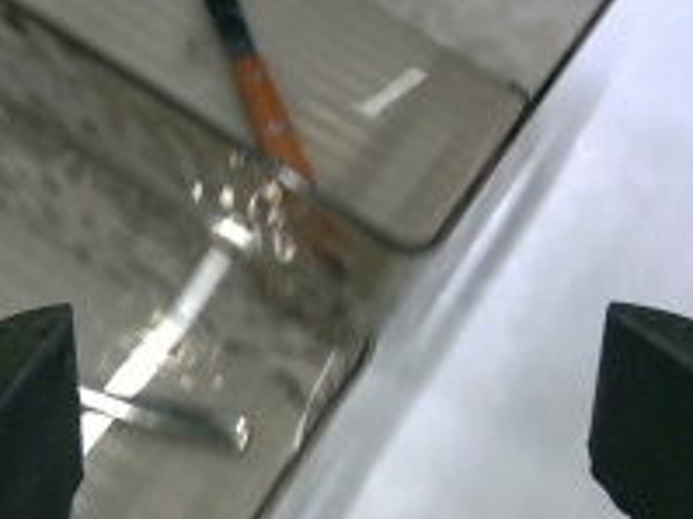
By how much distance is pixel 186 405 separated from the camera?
246mm

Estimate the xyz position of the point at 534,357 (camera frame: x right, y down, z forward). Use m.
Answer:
(0.068, 0.036, 0.283)

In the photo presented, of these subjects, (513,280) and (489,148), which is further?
(489,148)

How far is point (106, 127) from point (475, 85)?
16.8 centimetres

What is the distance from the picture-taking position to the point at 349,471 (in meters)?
0.249

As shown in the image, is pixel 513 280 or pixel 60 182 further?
pixel 513 280

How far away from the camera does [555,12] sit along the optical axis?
0.306 m

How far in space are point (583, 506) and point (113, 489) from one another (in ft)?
0.514

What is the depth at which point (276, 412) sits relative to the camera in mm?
252

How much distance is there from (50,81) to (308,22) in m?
0.134

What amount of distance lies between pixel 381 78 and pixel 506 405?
5.85 inches

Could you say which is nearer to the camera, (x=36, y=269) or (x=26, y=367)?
(x=26, y=367)

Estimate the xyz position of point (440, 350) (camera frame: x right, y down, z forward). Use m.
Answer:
(0.033, 0.033, 0.277)

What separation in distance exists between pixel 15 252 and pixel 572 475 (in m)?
0.210

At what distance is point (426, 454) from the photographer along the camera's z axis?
25.7 cm

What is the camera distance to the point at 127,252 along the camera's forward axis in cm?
25.3

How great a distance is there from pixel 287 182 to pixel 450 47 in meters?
0.169

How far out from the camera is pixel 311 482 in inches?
9.63

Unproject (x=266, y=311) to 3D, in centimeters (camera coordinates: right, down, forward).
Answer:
(-2.9, 1.9, 26.7)

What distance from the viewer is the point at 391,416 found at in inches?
10.27

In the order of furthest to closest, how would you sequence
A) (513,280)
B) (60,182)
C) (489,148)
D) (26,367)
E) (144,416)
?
1. (489,148)
2. (513,280)
3. (144,416)
4. (60,182)
5. (26,367)

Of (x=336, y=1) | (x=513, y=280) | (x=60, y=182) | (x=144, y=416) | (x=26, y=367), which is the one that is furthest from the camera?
(x=336, y=1)

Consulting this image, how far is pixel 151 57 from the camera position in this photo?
311 mm
